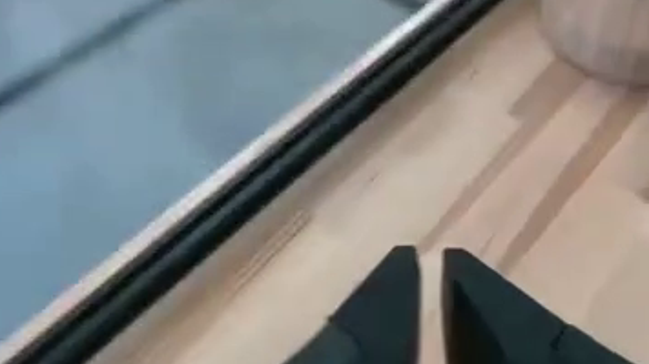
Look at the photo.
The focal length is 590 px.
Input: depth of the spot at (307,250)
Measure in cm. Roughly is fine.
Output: 36 centimetres.
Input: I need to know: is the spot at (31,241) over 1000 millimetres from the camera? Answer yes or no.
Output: Yes.
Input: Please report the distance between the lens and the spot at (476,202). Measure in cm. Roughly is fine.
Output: 36 centimetres.
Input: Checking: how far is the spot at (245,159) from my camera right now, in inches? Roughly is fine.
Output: 15 inches.
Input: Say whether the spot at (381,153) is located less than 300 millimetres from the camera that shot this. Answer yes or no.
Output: No.
